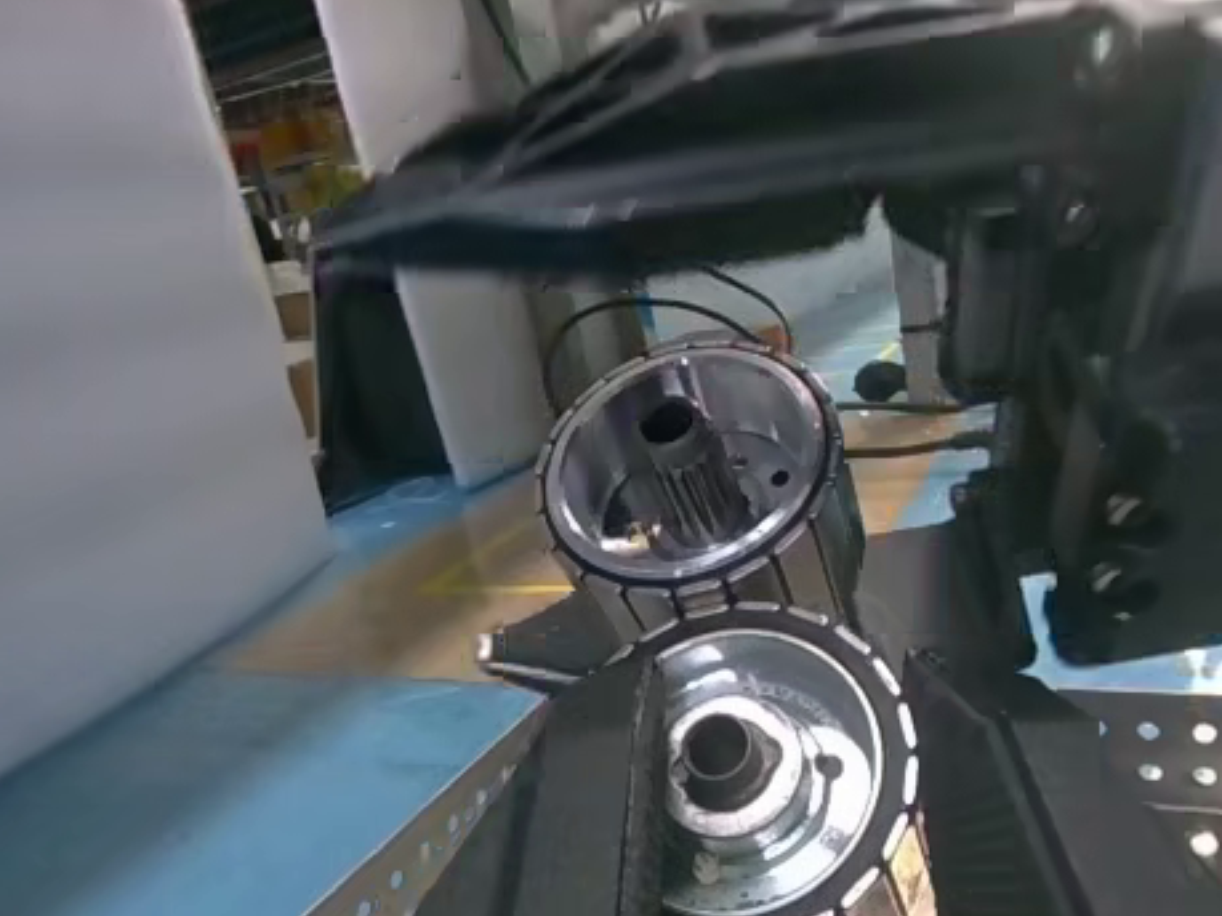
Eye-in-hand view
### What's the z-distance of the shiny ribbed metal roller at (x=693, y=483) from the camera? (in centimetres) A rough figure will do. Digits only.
11

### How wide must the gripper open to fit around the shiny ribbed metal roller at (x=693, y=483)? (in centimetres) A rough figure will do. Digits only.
3

